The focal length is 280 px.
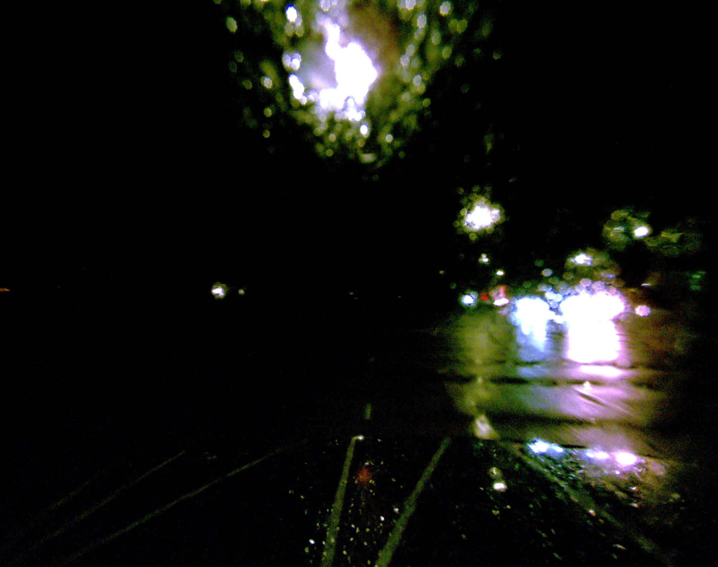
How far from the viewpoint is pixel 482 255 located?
113 feet

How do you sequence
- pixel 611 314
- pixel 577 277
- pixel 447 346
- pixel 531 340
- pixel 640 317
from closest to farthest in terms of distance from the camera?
pixel 447 346, pixel 531 340, pixel 611 314, pixel 640 317, pixel 577 277

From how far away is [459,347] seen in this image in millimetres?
8468

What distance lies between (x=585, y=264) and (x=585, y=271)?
165cm

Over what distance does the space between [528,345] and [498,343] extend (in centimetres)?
86

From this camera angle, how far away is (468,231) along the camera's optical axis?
3520 centimetres

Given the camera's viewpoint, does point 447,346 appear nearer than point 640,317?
Yes

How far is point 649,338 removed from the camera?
9.68 meters

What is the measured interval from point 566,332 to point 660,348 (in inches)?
136

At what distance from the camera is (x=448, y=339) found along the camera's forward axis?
398 inches

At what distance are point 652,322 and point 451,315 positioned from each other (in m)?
11.2

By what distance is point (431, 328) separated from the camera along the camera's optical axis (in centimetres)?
1346

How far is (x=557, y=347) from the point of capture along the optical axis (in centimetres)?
821

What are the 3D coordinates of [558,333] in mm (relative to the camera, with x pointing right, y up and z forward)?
(8985, -2066, 11137)

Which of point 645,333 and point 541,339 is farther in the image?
point 645,333

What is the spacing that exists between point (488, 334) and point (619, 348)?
3.90 metres

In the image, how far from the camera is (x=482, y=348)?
8.42 m

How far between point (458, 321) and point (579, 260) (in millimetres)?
69993

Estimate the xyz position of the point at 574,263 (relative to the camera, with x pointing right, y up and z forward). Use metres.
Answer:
(56.56, 4.89, 66.19)

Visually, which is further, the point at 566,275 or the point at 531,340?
the point at 566,275

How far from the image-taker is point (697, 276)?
1639 inches

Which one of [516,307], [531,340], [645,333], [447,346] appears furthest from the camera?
[516,307]

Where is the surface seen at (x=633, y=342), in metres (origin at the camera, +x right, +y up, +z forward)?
(9.69, -1.96, 8.80)
